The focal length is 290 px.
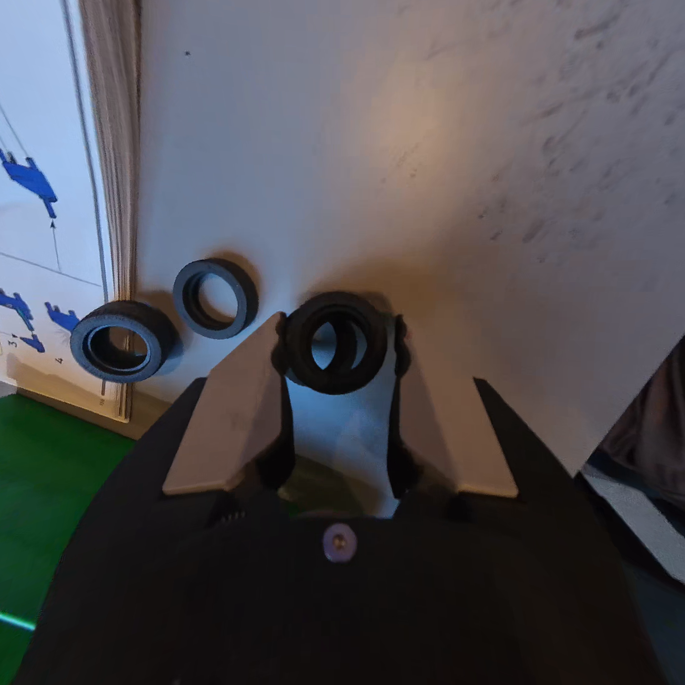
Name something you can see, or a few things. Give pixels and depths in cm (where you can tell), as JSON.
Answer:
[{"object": "white table", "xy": [445, 185], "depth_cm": 13.5}, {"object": "black rubber tyre", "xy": [335, 343]}, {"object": "open instruction booklet", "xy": [37, 222], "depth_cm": 14.6}]

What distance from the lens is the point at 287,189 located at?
143 millimetres

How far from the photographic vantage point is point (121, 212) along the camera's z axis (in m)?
0.146

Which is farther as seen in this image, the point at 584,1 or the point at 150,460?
the point at 584,1

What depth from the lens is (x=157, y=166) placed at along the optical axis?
14.5 centimetres

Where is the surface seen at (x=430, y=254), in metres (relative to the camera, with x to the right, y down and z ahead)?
(0.045, -0.045, 0.146)

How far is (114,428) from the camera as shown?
211 millimetres

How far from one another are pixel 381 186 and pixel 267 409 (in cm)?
11.7

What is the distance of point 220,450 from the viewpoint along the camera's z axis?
7.0 cm

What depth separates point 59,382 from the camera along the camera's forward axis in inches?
7.50

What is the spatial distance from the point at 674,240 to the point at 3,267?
34.2 centimetres

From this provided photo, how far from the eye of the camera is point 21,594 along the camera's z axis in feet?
0.395

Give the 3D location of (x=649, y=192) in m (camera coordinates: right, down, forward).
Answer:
(0.136, -0.066, 0.127)

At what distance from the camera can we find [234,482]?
63 millimetres

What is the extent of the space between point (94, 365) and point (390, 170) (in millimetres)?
183

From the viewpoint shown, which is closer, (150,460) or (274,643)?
(274,643)

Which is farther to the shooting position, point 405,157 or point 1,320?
point 1,320

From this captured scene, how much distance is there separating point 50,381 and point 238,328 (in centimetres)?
14.6
